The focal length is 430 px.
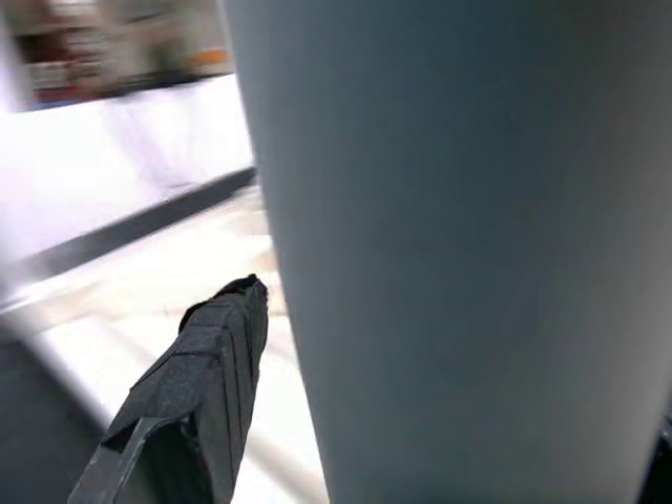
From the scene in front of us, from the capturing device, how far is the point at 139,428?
0.060m

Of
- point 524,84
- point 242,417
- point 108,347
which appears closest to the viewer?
point 524,84

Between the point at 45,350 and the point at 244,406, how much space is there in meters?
0.347

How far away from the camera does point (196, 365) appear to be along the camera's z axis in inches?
2.70

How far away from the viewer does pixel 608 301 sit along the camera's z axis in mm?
51

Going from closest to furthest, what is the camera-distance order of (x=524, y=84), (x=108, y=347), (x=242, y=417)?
(x=524, y=84) < (x=242, y=417) < (x=108, y=347)

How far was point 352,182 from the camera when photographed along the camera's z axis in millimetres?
48

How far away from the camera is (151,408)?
62 mm

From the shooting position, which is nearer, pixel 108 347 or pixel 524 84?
pixel 524 84

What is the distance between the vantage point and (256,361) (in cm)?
9.1

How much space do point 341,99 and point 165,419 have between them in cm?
5.0

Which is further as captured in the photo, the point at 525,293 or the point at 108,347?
the point at 108,347

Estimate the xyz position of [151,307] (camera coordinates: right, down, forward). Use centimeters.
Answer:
(-16.4, 5.3, 37.5)

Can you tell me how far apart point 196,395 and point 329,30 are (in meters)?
0.053

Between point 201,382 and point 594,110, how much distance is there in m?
0.062

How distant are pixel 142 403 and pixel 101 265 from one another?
1.528 ft

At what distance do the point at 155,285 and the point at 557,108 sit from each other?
41.8 cm

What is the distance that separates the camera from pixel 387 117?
44 mm

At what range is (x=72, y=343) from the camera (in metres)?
0.343

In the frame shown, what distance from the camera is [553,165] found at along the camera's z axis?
0.140 ft

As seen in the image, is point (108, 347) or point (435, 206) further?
point (108, 347)

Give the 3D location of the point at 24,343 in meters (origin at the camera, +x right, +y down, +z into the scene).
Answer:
(-0.267, 0.082, 0.360)

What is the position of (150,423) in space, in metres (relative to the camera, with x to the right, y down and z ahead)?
(-0.027, 0.025, 0.060)
